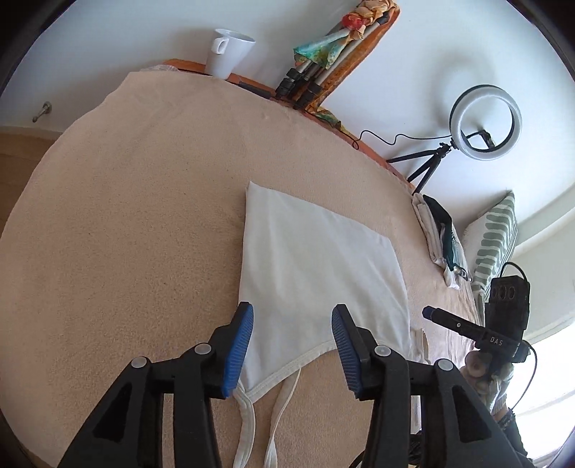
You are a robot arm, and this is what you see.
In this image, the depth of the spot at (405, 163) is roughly 599 millimetres.
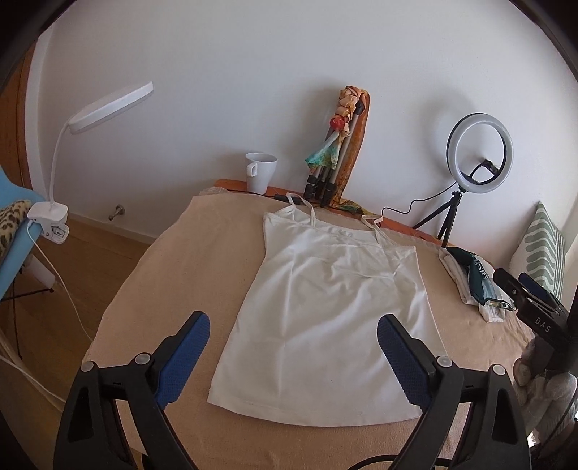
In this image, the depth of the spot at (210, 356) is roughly 227 millimetres.
